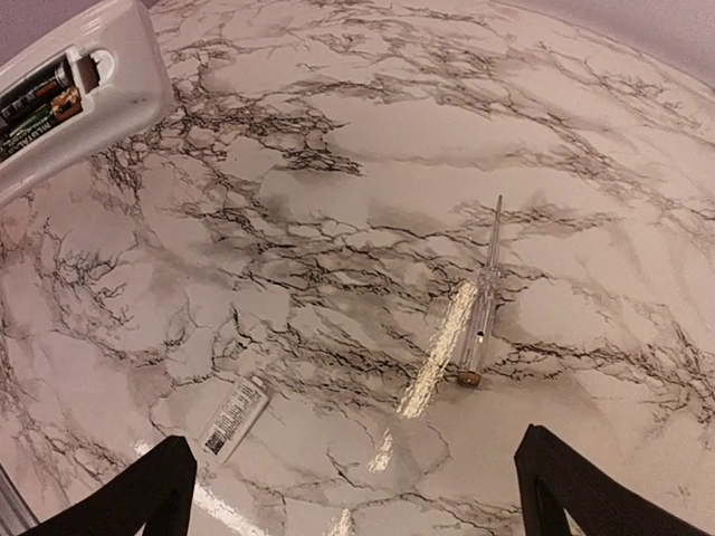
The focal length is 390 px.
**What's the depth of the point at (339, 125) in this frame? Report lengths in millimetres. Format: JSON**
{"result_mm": 308}

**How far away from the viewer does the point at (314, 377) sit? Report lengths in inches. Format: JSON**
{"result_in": 8.8}

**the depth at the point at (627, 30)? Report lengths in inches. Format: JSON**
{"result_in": 12.8}

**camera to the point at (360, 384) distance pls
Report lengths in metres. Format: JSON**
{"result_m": 0.219}

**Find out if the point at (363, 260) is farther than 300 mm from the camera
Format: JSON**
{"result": false}

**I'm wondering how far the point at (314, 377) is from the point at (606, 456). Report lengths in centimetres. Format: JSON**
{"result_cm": 18.7}

